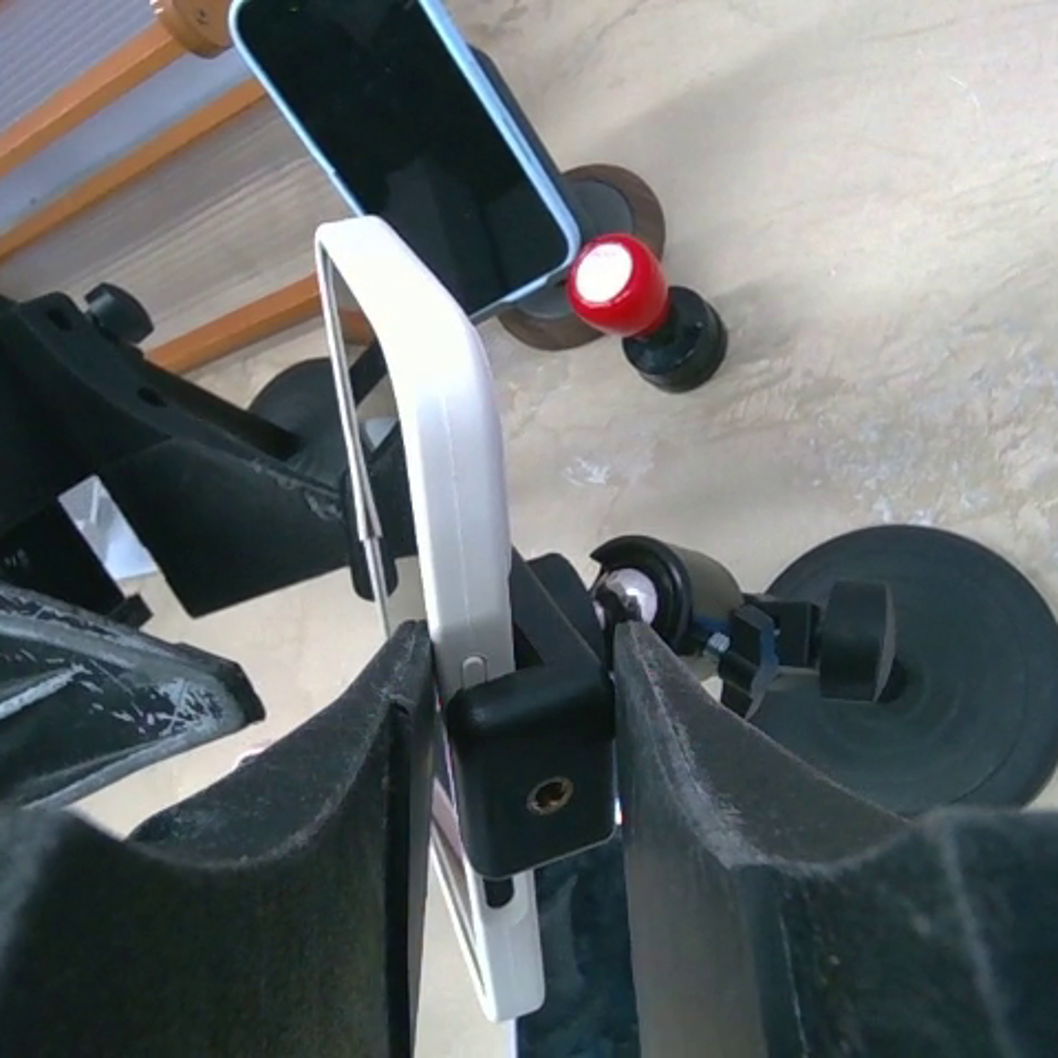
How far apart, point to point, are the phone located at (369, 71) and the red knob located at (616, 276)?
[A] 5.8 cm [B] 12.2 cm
[B]
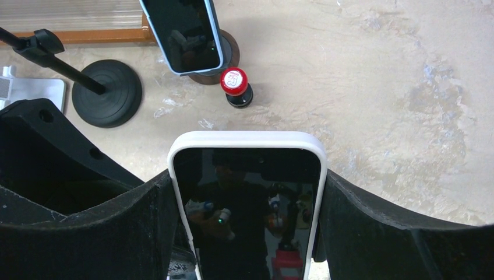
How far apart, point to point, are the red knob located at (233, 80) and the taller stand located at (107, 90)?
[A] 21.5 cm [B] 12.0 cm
[A]
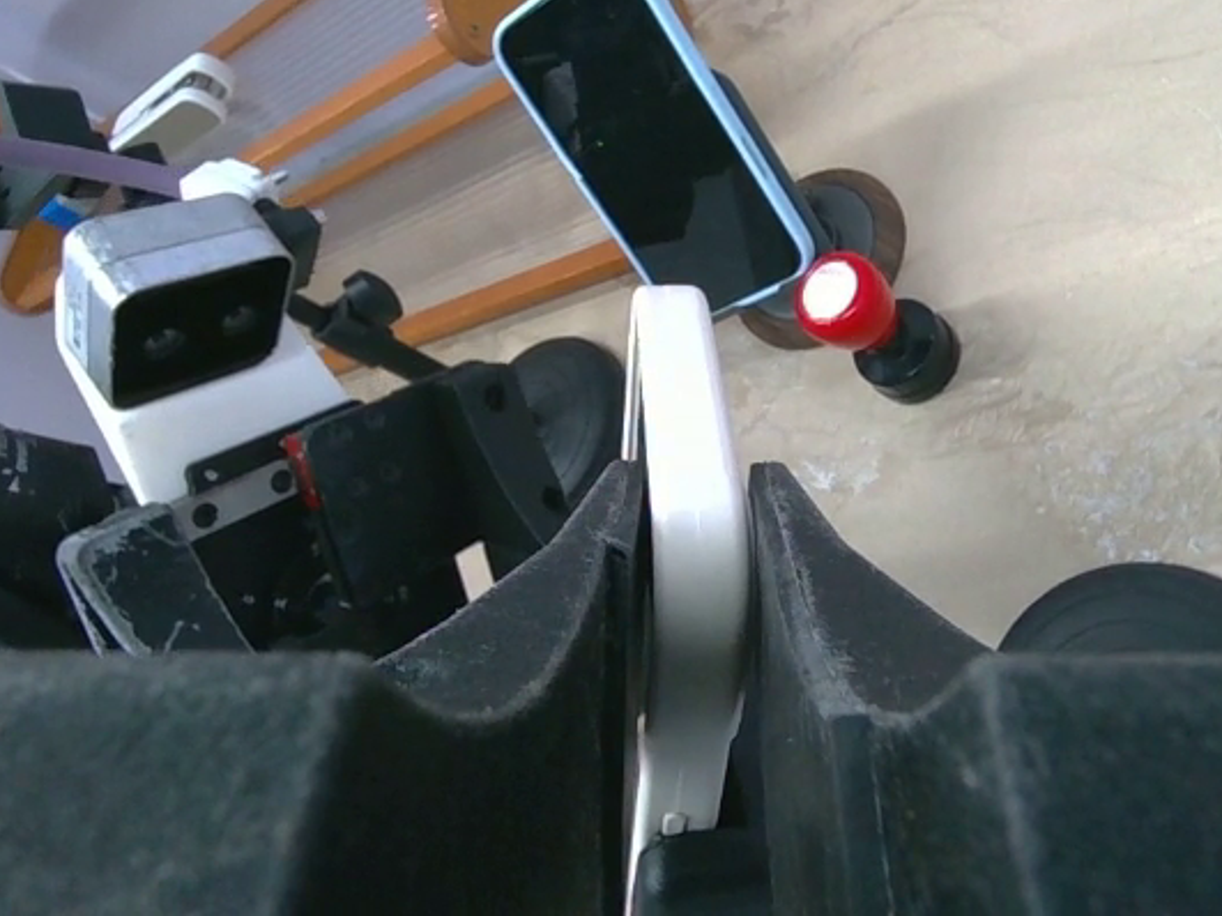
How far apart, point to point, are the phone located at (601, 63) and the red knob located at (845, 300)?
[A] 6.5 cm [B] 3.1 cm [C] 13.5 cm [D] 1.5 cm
[C]
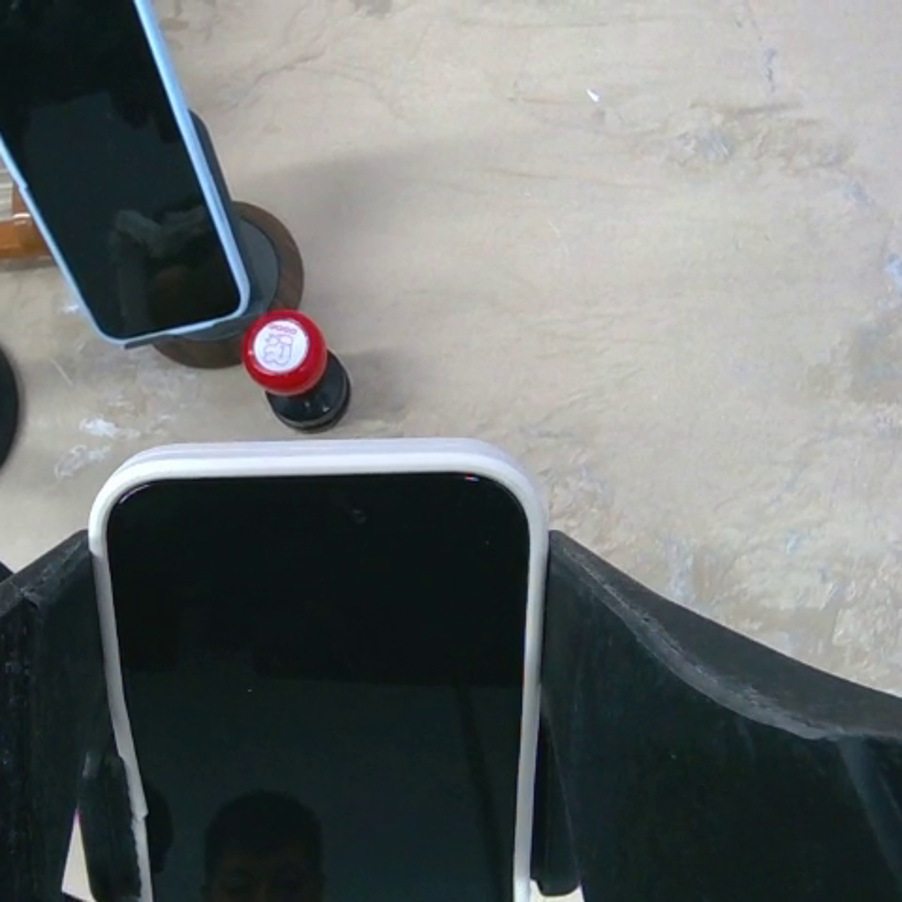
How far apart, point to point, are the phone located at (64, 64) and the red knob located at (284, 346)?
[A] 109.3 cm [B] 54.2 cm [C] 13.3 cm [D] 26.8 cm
[C]
